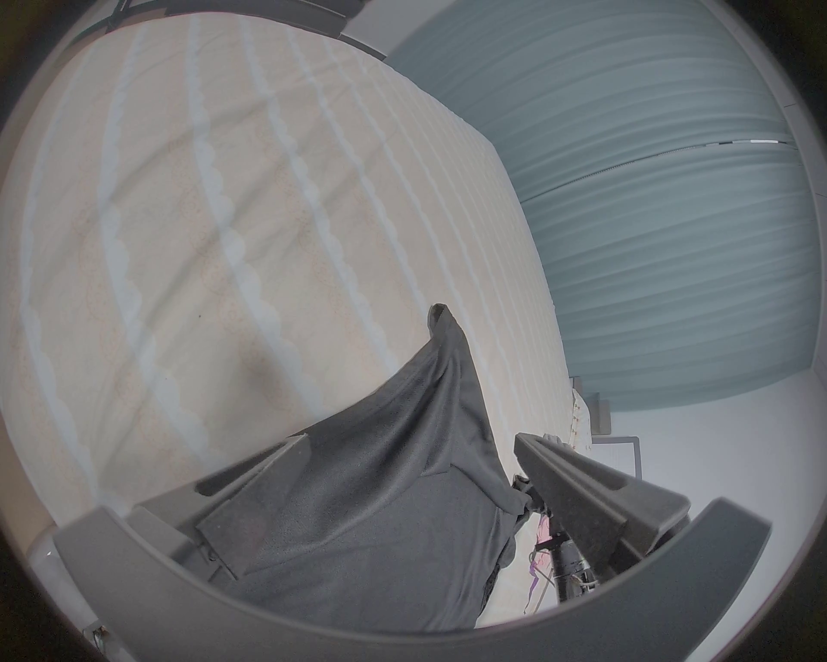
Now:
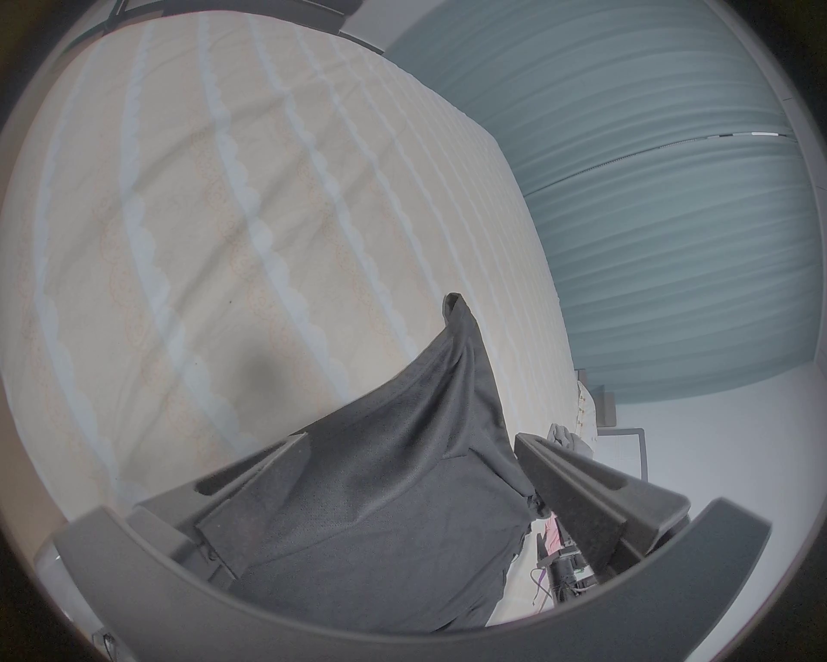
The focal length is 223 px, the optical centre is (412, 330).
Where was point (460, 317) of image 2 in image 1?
[445, 329]
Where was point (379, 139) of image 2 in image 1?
[367, 144]
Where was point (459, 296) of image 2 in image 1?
[444, 307]
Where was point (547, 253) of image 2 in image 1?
[543, 260]
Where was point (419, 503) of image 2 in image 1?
[398, 520]
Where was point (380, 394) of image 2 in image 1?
[355, 411]
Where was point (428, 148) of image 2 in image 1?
[419, 152]
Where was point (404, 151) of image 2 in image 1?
[393, 155]
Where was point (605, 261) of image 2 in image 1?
[600, 269]
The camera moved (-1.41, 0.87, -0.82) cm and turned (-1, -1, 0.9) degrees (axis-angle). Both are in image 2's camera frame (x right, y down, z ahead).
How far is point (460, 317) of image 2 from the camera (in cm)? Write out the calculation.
Same point in image 1: (445, 329)
Lens distortion: small
With the camera's turn undone = (445, 329) rotated by (1, 1, -0.9) degrees = (449, 325)
Shift in x = 449 - 460 = -11 px
Pixels from centre = 449 - 412 = 37 px
Depth = (focal length * move right - pixels from centre * move ahead) / shift = (223 * (-1.41) - 37 * (-0.82)) / (-11) = (-314.43 - (-30.34)) / (-11) = -284.09 / (-11) = 25.8 cm
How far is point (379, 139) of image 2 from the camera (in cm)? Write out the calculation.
Same point in image 1: (367, 144)
Lens distortion: too large to triangulate
Estimated depth ≈ 23.0 cm
